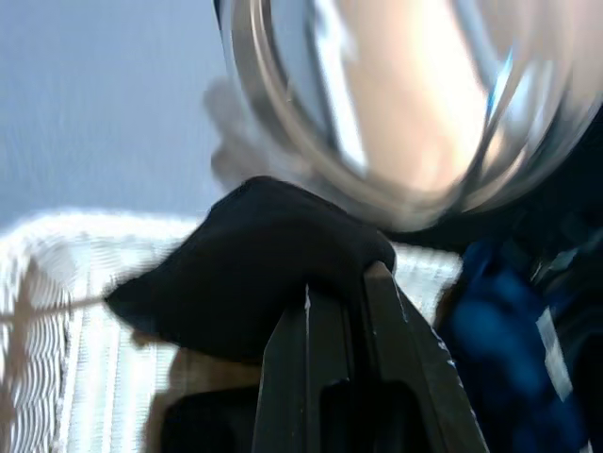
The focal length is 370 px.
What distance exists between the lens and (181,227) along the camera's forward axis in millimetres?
252

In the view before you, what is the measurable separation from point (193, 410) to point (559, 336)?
28.8 centimetres

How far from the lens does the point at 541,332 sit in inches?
11.75

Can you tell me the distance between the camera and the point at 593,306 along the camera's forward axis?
283 millimetres

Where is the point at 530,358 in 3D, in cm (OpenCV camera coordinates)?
(18.7, 10.3, 29.5)

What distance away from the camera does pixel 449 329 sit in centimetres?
31.5

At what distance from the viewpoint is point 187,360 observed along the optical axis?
0.25 m

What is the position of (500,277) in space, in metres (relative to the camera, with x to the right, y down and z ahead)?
(0.165, 0.039, 0.299)

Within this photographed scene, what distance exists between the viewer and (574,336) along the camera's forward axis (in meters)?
0.29

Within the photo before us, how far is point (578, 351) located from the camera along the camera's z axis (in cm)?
29.3

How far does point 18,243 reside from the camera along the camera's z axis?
22.2 centimetres

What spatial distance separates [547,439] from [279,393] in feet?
1.03

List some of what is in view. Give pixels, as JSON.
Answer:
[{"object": "black garment", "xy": [250, 269]}]
